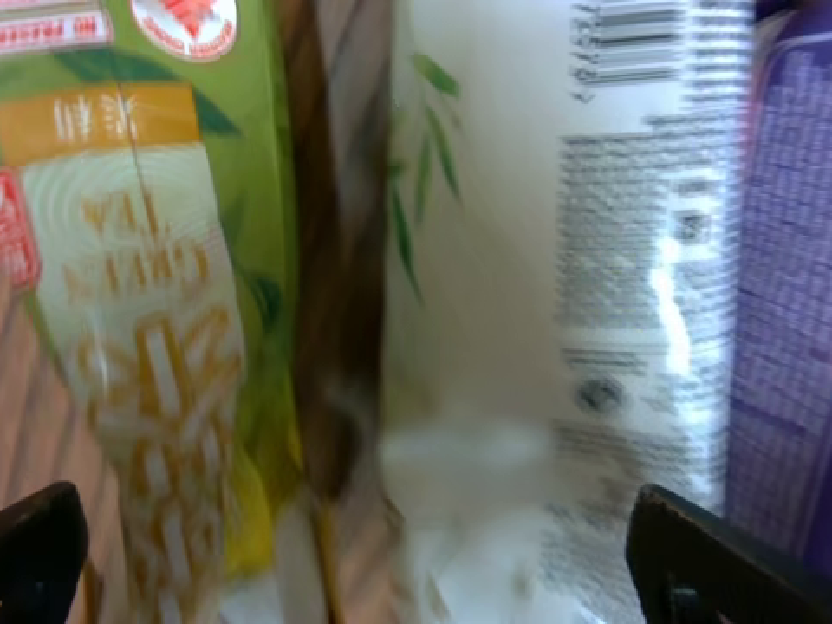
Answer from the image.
- If this photo is mirrored horizontally, which side of the white packet @ (569, 97) will the purple packet @ (819, 493) be on, right or left?
- Left
- Viewed from the camera, which direction does the white packet @ (569, 97) move if it trades places with the purple packet @ (819, 493): right or left?
- Right
